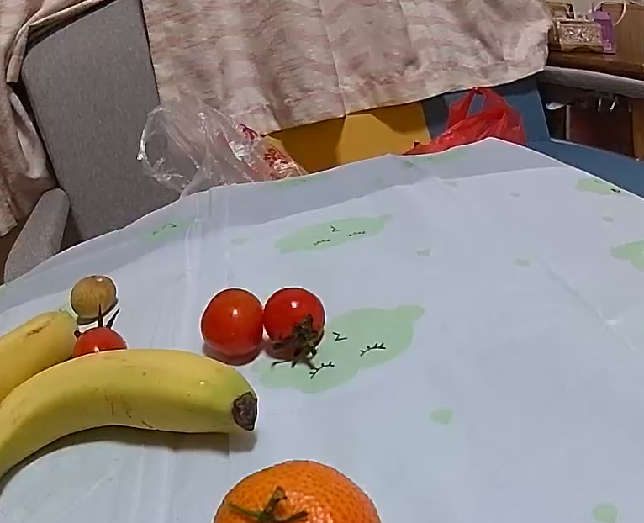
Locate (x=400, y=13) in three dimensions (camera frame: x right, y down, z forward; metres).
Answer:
(0.165, -0.536, 0.996)

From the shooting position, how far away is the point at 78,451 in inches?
7.09

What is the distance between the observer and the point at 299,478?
0.104 meters

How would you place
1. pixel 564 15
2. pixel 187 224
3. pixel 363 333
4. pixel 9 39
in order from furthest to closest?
pixel 564 15 → pixel 9 39 → pixel 187 224 → pixel 363 333

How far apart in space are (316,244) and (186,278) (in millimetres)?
82

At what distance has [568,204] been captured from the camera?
31.3 cm

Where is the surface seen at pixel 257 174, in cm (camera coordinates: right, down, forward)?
(-8.6, -12.2, 70.3)

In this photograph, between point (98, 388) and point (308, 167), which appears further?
point (308, 167)

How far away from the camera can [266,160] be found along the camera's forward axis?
713 mm

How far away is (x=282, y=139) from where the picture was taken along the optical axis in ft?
3.400

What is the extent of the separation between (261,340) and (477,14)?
1179 millimetres

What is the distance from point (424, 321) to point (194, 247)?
19.8 centimetres

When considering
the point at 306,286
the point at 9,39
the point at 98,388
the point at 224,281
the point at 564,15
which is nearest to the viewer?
the point at 98,388

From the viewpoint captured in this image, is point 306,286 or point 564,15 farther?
point 564,15

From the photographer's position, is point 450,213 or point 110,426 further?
point 450,213

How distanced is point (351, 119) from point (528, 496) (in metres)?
1.017

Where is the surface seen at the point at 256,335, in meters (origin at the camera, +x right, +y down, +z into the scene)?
(-0.028, 0.031, 0.216)

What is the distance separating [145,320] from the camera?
0.273 metres

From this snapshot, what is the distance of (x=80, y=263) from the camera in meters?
0.399

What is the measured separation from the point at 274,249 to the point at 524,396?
19.5 centimetres

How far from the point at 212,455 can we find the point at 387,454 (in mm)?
61

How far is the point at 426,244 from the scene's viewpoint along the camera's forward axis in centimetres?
28.5

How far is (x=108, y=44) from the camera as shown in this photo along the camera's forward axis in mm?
918
